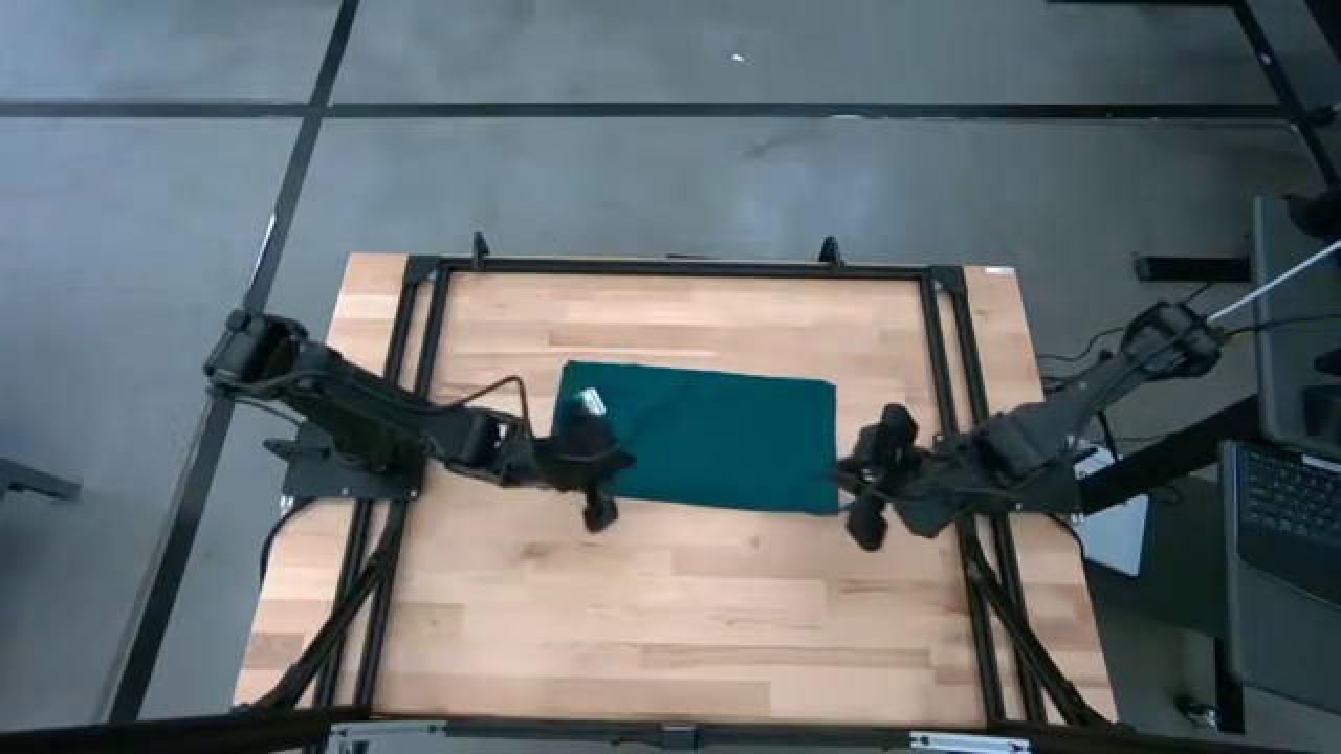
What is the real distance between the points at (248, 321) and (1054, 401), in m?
0.851
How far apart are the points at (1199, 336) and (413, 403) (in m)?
0.869
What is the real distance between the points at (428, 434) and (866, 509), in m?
0.510
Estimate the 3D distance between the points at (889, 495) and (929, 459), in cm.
6.7
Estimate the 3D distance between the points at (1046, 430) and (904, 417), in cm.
17.8
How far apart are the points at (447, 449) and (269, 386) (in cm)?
18.7
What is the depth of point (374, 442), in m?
0.893
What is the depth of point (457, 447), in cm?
75.4
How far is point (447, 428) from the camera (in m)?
0.752
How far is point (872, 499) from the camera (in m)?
0.817
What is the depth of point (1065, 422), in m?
0.698
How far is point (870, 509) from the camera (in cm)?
78.7
